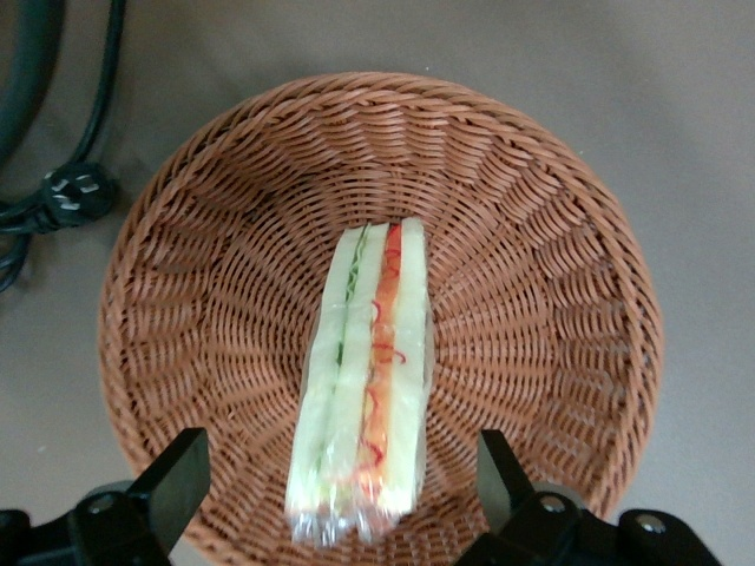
**If the fingertips moved straight toward the plug and could travel 11 cm, would they reach it?
a) Yes
b) No**
b) No

**With respect to the picture, does the plug head down or up to reach the sandwich?
a) up
b) down**
b) down

**The plug is fixed in place; which horizontal direction should the basket near 236,178 be shifted to reach it?
a) right
b) left**
b) left

